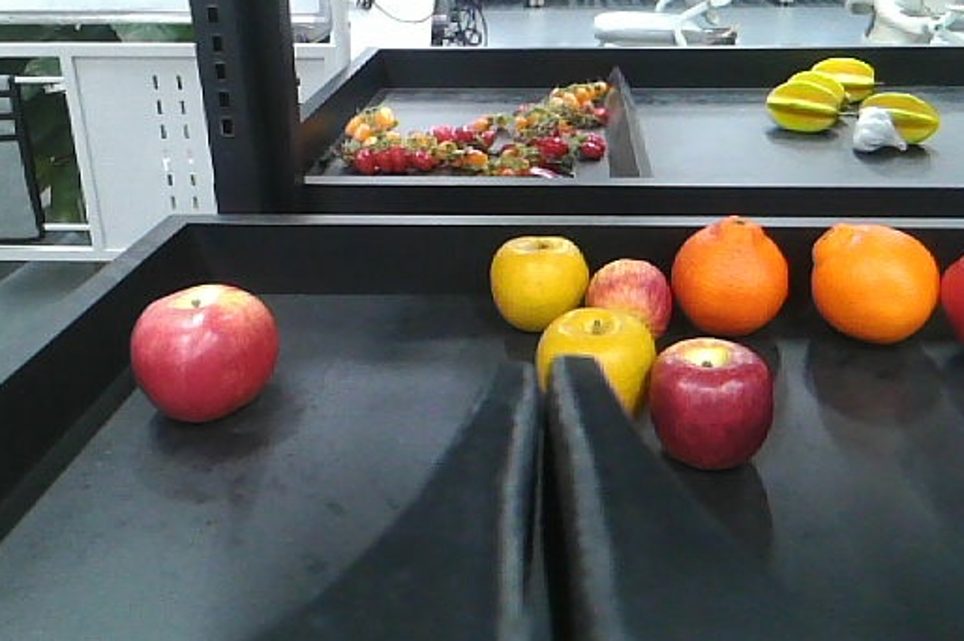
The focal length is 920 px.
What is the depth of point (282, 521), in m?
0.55
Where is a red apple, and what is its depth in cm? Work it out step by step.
Location: (707, 387)
Opposite edges: (711, 338), (711, 469)
Size in the image = 469 - 338 = 131 px
Physical size: about 8.3 cm
Depth = focal length * physical size / size in the image = 920 * 8.3 / 131 = 58.3 cm
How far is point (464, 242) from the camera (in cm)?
82.6
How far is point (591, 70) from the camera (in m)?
1.59
